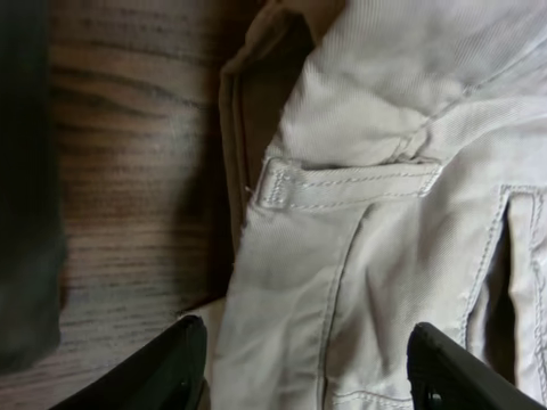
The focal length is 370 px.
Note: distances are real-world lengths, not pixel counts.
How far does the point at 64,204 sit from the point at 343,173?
84 mm

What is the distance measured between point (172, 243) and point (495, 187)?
0.126 metres

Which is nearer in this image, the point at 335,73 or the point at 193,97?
the point at 335,73

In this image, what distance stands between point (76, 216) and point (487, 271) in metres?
0.154

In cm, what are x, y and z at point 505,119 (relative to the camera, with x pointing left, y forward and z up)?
(-9.0, 13.5, 3.3)

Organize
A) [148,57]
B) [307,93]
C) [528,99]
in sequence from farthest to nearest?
1. [528,99]
2. [148,57]
3. [307,93]

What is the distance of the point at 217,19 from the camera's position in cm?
11.5

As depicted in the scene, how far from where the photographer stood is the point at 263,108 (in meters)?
0.119

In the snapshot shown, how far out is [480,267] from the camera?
0.471 feet

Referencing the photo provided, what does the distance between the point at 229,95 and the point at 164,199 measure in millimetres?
40

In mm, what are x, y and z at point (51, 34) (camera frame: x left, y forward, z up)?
(59, 104, 45)

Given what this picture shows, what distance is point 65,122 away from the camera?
111 millimetres

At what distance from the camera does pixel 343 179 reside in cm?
10.8

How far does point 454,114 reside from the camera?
122 millimetres

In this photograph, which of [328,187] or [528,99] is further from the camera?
[528,99]

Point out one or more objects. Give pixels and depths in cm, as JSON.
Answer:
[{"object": "waistband", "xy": [342, 181], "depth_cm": 10.8}]

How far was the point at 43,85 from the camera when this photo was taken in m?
0.103

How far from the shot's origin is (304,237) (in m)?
0.113
